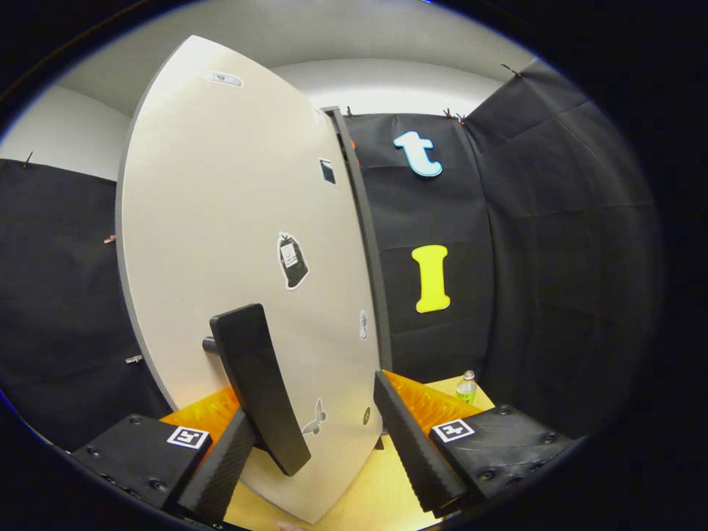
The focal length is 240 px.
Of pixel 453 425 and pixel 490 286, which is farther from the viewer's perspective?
pixel 490 286

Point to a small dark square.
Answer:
(327, 171)

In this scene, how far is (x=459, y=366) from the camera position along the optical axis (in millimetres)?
918

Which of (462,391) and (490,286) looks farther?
(490,286)

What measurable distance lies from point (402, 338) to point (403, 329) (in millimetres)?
44

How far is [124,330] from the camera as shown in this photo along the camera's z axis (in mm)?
659

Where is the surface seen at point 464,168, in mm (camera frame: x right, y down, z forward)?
(491, -474, 884)

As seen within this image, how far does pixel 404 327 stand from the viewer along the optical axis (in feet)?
3.050

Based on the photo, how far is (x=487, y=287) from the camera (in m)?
0.903

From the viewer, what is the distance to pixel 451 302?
913 mm

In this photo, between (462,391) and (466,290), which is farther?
(466,290)

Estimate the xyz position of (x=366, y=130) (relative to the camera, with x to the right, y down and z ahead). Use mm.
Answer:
(77, -671, 896)

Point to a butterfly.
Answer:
[319, 419]

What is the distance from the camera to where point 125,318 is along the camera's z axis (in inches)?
27.05

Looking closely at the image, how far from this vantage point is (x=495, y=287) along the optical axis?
901 mm

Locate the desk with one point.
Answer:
(377, 494)

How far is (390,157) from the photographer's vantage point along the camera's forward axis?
0.899 m

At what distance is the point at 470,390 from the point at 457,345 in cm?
45.4

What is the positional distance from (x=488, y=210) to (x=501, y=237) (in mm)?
143

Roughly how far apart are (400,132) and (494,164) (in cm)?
42.6
